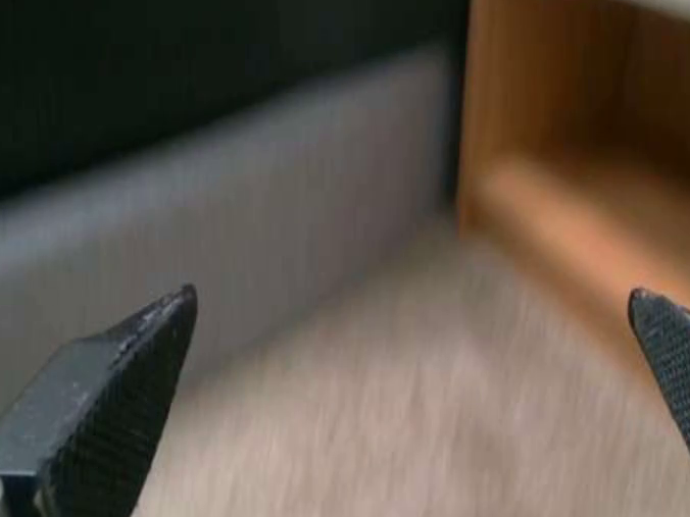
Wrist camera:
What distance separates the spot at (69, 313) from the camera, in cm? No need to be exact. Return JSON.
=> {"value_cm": 42}
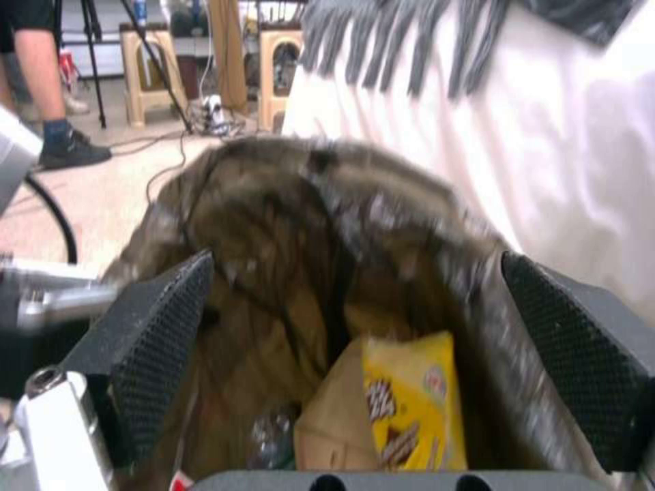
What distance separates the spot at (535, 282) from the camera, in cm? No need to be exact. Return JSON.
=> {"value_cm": 11}
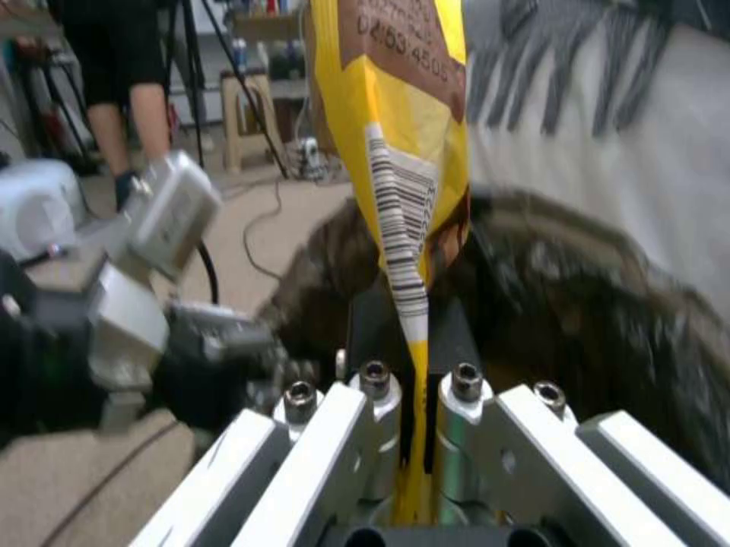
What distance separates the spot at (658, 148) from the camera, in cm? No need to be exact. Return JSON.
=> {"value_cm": 30}
